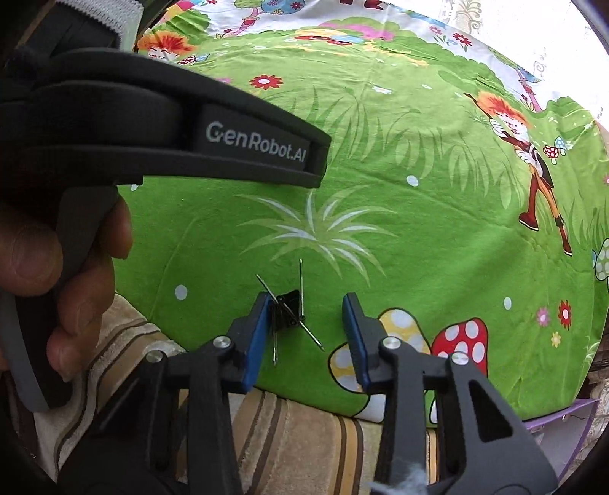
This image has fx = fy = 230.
<question>What is the distance between the small black binder clip at x=286, y=309 and the striped cushion at x=289, y=437, measured point to point? Reply in plain English.</question>
<answer>Roughly 6.8cm in a straight line.</answer>
<question>What's the distance between point x=343, y=121 and the cloth at x=380, y=190? Reply in plain English.</question>
<answer>Close to 7.5cm.</answer>
<question>Need depth of the small black binder clip at x=286, y=309 from the camera. Reply in plain English.</question>
<answer>11.7cm.</answer>
<question>How far is the striped cushion at x=289, y=437 from me, looking through this camera? Reply in plain English.</question>
<answer>Depth: 8.0cm.</answer>
<question>Quick one: depth of the cloth at x=380, y=190? Reply in plain English.</question>
<answer>Estimated at 15.7cm.</answer>
<question>What's farther from the viewpoint: point x=242, y=393 or point x=313, y=222? Reply in plain English.</question>
<answer>The more distant is point x=313, y=222.</answer>
